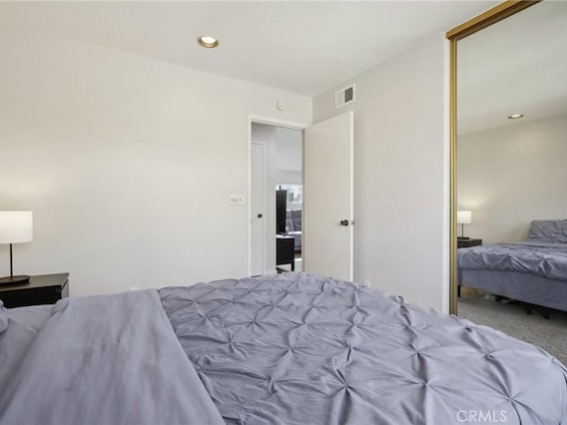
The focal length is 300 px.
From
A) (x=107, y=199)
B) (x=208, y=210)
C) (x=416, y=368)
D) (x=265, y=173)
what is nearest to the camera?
(x=416, y=368)

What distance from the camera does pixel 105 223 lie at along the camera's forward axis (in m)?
2.69

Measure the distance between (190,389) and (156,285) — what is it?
245cm

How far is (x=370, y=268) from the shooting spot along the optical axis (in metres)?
3.18

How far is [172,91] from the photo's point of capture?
119 inches

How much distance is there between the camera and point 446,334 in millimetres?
1068

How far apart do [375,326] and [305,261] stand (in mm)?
2768

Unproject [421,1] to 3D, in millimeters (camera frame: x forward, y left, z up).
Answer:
(2167, -971, 1488)

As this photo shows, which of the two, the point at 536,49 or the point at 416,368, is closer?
the point at 416,368

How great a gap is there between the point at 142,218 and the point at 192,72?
63.4 inches

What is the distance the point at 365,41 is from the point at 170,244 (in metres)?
2.62

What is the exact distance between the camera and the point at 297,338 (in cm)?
107

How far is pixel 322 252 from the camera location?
3.61m

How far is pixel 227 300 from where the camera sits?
4.89 ft

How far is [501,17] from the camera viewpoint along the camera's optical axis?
7.26ft

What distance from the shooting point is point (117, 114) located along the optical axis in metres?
2.75

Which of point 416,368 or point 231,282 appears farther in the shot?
point 231,282

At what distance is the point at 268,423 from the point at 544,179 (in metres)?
2.38

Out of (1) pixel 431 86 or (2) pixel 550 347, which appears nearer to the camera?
(2) pixel 550 347

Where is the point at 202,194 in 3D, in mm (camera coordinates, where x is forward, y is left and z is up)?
(3191, 869, 196)

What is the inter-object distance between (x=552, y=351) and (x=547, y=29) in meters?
2.13

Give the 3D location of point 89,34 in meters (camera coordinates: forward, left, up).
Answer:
(2.48, 1.63, 1.49)

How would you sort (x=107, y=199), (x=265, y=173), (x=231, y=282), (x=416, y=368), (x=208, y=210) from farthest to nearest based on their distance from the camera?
1. (x=265, y=173)
2. (x=208, y=210)
3. (x=107, y=199)
4. (x=231, y=282)
5. (x=416, y=368)
